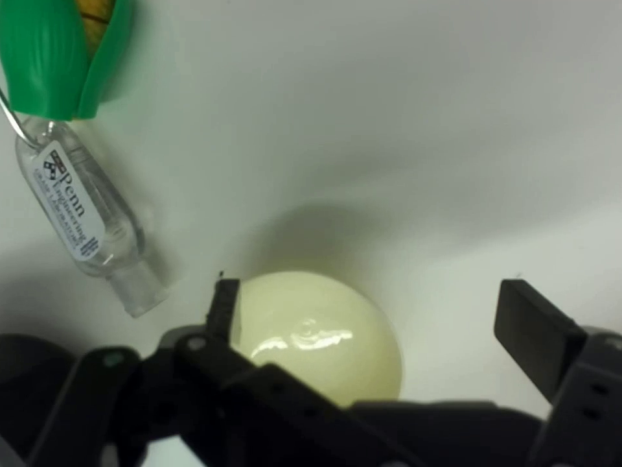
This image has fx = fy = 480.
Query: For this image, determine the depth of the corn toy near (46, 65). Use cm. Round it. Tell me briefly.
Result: 17 centimeters, roughly.
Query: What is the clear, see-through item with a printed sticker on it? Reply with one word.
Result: Bottle
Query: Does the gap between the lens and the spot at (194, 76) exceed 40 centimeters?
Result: No.
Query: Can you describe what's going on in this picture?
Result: A black gripper is reaching over a white surface, with a glossy cream rounded object between its fingers. To the left are a small clear bottle with a Penn Engineering label and a green item with a yellowish-brown center. Part of a dark rounded object shows at the lower left.
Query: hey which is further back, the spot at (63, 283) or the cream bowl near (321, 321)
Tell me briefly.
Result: The spot at (63, 283) lies farther out.
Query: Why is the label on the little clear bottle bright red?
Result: The label on the bottle is actually white with dark lettering.
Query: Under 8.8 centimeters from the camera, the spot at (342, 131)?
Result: No.
